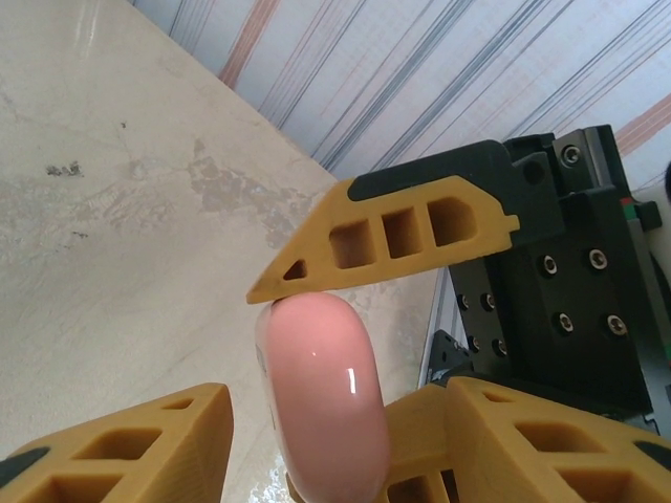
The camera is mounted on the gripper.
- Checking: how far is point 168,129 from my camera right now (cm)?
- 49.3 cm
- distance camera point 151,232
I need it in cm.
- 39.5 cm
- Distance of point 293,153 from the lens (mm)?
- 624 mm
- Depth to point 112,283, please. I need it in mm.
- 343 mm
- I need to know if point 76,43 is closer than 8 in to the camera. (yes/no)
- No
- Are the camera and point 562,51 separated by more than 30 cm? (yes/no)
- Yes
